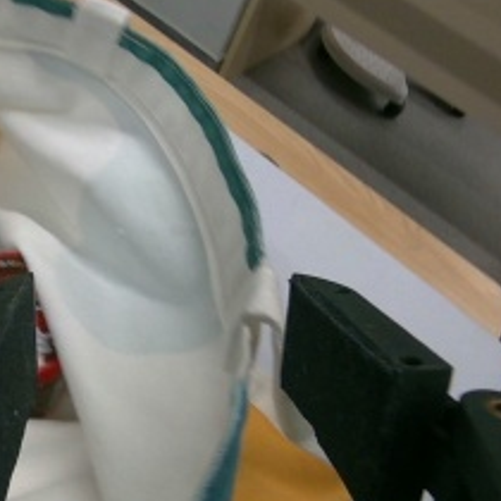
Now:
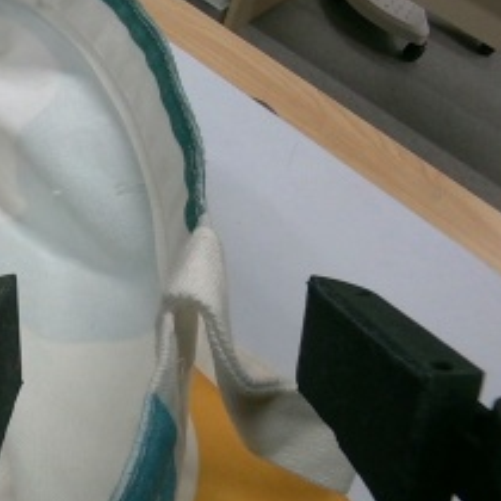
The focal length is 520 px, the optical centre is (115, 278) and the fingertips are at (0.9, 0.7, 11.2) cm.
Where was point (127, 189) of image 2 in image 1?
[182, 233]
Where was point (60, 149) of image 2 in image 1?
[125, 197]
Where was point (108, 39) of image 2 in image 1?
[168, 111]
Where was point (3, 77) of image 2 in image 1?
[70, 132]
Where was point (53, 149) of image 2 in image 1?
[119, 196]
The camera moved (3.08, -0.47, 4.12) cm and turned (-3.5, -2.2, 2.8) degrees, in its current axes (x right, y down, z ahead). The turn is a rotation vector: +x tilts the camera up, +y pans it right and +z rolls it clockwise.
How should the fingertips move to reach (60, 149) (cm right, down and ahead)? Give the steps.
In image 1: (125, 197)
Lens distortion: small
Corrected for the turn = (125, 197) rotated by (3.5, 2.2, -2.8) degrees = (140, 163)
Disparity in x = 140 - 60 = 80 px
Pixels from centre = 140 - 115 = 25 px
Depth = (focal length * move right - pixels from centre * move ahead) / disparity = (520 * 3.08 - 25 * 4.12) / 80 = (1601.6 - 103) / 80 = 1498.6 / 80 = 18.7 cm
Right of the camera = (x - centre x) * depth / focal length = (60 - 115) * 18.7 / 520 = -2.0 cm
Down from the camera = (y - centre y) * depth / focal length = (149 - 278) * 18.7 / 520 = -4.6 cm
Offset = (right, down, depth) - fingertips = (-2.0, -4.6, 18.7) - (0.9, 0.7, 11.2) = (-2.9, -5.3, 7.5) cm
Would closing now pinch that exact spot? no
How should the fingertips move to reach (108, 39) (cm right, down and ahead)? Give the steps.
In image 1: (168, 111)
Lens distortion: small
Corrected for the turn = (168, 111) rotated by (3.5, 2.2, -2.8) degrees = (180, 71)
Disparity in x = 180 - 108 = 72 px
Pixels from centre = 180 - 115 = 65 px
Depth = (focal length * move right - pixels from centre * move ahead) / disparity = (520 * 3.08 - 65 * 4.12) / 72 = (1601.6 - 267.8) / 72 = 1333.8 / 72 = 18.5 cm
Right of the camera = (x - centre x) * depth / focal length = (108 - 115) * 18.5 / 520 = -0.2 cm
Down from the camera = (y - centre y) * depth / focal length = (39 - 278) * 18.5 / 520 = -8.5 cm
Offset = (right, down, depth) - fingertips = (-0.2, -8.5, 18.5) - (0.9, 0.7, 11.2) = (-1.1, -9.2, 7.3) cm
Would closing now pinch that exact spot? no
